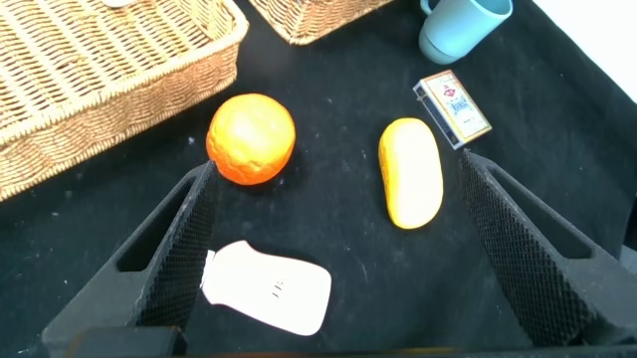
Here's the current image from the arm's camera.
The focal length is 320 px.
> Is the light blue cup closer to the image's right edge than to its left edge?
yes
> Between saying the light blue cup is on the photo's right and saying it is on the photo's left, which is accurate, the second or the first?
the first
